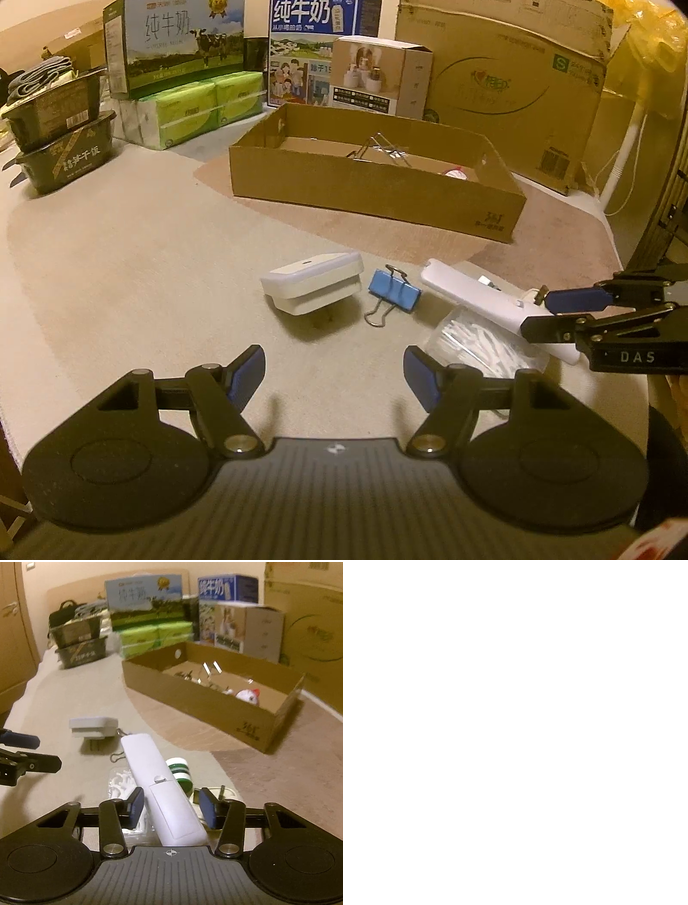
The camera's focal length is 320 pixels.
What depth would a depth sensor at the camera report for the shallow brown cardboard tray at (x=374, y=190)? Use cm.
Roughly 33 cm.
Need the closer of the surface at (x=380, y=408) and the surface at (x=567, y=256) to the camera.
The surface at (x=380, y=408).
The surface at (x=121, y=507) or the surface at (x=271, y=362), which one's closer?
The surface at (x=121, y=507).
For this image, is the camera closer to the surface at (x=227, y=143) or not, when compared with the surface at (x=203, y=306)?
No.
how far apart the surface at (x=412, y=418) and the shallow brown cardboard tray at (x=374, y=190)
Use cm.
Roughly 23 cm.
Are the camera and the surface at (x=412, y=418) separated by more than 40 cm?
No.
